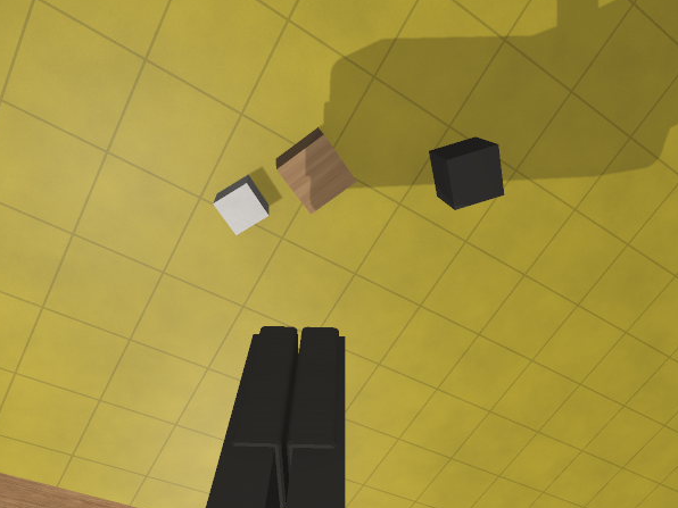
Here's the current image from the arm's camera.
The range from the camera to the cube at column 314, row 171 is 223 mm.
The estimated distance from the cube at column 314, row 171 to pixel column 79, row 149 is 124 mm.
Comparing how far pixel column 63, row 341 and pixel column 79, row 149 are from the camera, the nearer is pixel column 79, row 149.
